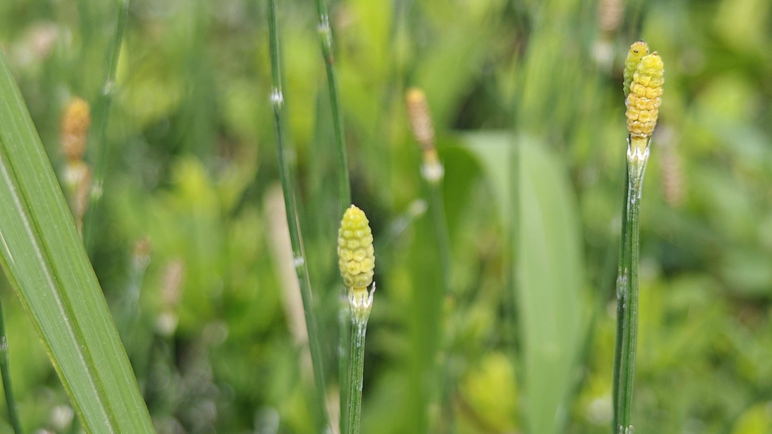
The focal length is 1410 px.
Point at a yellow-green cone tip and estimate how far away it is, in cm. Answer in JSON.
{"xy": [356, 251], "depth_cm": 18.8}
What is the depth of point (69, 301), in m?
0.20
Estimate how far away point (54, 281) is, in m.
0.20
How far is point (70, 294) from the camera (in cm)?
20.4
